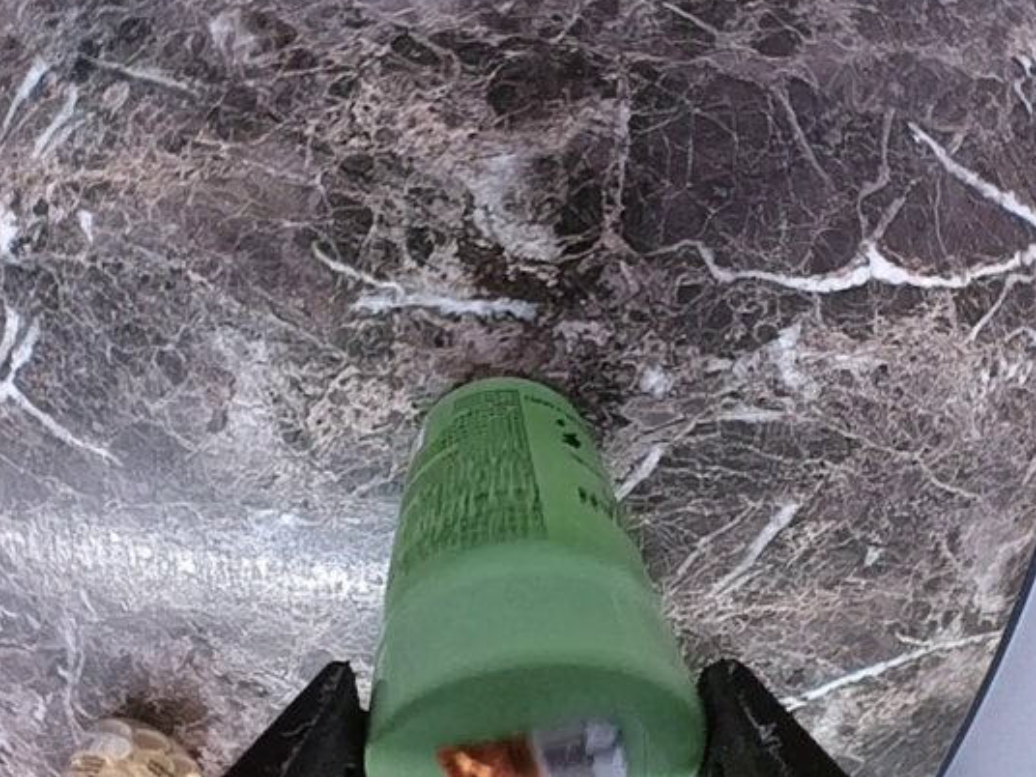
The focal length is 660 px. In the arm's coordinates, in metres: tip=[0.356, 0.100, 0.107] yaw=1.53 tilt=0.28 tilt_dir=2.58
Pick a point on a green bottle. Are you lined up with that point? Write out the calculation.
Green bottle: at (511, 534)
Spot straight below the gripper: (532, 696)
Offset right in the image ≈ -0.001 m
Offset up in the image ≈ 0.023 m
Image right, in the arm's axes = (cos(yaw), sin(yaw)) = (cos(1.53), sin(1.53)) = (0.041, 0.999)
Image up, in the arm's axes = (-sin(yaw), cos(yaw)) = (-0.999, 0.041)
Move = offset right * image right + offset up * image up = -0.001 * (0.041, 0.999) + 0.023 * (-0.999, 0.041) = (-0.023, 0.000) m
Goal = tip + move = (0.356, 0.100) + (-0.023, 0.000) = (0.333, 0.100) m
Distance to move = sqrt((-0.023)^2 + 0.000^2) = 0.023 m
Lined up (within 0.02 m)? 0.023 >= 0.02, so no
